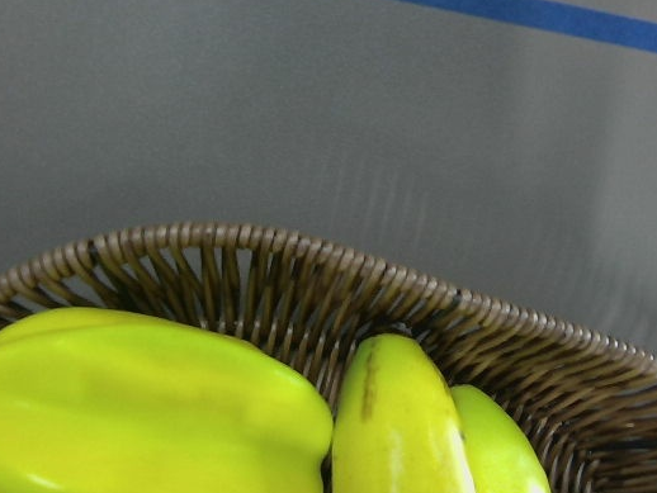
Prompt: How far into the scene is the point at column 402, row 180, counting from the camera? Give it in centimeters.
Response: 20.6 centimeters.

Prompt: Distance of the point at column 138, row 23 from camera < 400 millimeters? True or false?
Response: True.

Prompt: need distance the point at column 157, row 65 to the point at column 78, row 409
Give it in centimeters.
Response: 11.3 centimeters.

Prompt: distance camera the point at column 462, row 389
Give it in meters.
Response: 0.181 meters.

